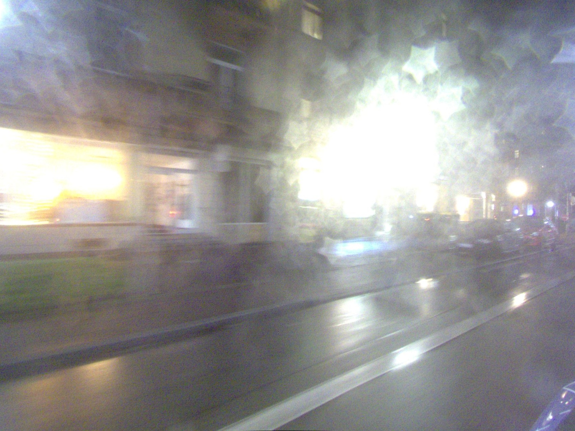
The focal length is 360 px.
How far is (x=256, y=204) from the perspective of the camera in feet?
46.2

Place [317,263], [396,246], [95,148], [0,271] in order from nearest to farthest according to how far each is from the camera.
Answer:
1. [0,271]
2. [317,263]
3. [95,148]
4. [396,246]

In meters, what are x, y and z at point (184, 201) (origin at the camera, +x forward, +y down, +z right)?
(14.17, -0.55, -4.07)

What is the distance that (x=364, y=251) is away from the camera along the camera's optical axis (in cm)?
1214

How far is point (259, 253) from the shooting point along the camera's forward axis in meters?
10.9

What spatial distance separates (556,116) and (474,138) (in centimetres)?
2251

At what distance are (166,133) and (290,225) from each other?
6.08 m

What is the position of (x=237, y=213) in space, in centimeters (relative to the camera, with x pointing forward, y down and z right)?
(1356, -6, -188)

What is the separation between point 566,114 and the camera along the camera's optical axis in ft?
131

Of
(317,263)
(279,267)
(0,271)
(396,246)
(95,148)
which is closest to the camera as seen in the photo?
(0,271)

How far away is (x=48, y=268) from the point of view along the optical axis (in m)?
6.54

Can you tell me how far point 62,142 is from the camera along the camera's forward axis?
10.5m

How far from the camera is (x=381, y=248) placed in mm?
13365

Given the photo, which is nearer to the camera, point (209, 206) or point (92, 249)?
point (92, 249)

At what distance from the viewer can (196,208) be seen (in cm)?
1295

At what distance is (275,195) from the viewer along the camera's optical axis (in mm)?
14374

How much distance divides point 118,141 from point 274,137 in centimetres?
582

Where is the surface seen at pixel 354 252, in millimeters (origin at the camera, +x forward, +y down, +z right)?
(11798, 1177, 2221)

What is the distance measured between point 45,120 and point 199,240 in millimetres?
5313

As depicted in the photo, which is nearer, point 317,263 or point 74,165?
point 317,263

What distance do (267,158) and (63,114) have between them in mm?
7032

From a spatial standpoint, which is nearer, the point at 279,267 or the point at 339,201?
the point at 279,267

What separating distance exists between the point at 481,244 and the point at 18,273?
1357 cm
